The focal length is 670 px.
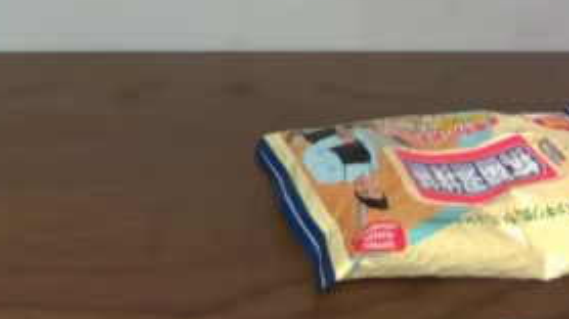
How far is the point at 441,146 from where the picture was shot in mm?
428

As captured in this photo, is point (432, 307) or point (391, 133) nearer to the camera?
point (432, 307)

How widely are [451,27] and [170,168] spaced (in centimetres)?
33.5

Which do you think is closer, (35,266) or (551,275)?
(35,266)

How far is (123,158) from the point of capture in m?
0.444

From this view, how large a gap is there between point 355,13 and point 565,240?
0.304 meters

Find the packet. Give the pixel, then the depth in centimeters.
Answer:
(488, 189), 40.3 centimeters

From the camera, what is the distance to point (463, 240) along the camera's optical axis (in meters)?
0.374

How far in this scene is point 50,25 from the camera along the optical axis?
1.857 feet

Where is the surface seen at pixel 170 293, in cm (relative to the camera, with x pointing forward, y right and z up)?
(34.1, -5.9, -7.0)

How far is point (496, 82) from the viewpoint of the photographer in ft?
2.009

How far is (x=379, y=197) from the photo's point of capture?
1.257 feet

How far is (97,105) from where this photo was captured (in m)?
0.502

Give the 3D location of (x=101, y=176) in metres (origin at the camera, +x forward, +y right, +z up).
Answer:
(0.421, -0.120, -0.011)

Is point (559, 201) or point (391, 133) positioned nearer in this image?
point (559, 201)

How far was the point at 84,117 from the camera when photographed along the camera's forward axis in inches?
19.06

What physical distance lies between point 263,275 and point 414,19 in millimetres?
360
